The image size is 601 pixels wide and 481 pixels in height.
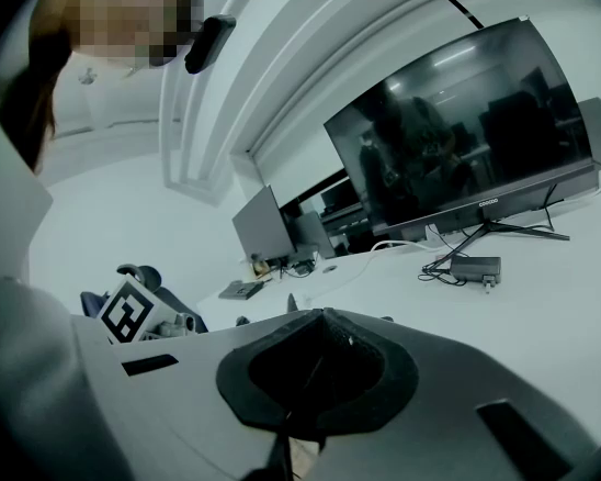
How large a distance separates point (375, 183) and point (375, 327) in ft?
1.280

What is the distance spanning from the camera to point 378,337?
0.066 meters

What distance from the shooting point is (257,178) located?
137.8cm

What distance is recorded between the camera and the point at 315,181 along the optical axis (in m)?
1.015

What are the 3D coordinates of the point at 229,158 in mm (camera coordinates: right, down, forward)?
(-612, -678, 1272)

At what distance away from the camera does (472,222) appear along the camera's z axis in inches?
12.80

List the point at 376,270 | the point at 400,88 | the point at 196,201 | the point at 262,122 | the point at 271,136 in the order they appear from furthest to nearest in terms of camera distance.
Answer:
the point at 196,201, the point at 271,136, the point at 262,122, the point at 376,270, the point at 400,88

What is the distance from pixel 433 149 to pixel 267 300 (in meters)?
0.719

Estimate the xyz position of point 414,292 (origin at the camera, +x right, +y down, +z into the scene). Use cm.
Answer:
(22.8, 11.1, 28.6)

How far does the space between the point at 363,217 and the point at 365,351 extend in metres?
0.962

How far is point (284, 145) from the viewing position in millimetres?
1076

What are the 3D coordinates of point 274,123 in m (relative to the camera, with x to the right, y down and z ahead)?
(-0.204, -0.828, 1.029)

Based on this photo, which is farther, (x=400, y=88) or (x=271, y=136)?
(x=271, y=136)

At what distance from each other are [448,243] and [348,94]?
32.79 inches

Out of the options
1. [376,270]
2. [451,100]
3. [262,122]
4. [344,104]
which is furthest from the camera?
[262,122]

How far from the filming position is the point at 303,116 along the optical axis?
883 mm

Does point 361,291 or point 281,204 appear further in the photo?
point 281,204

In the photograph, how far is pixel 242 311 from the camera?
0.642 meters

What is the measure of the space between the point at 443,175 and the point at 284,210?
1.279 meters

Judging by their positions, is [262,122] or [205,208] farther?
[205,208]

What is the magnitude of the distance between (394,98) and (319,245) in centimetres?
64.4

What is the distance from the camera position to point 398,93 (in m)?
0.246

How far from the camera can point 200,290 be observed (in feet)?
5.326
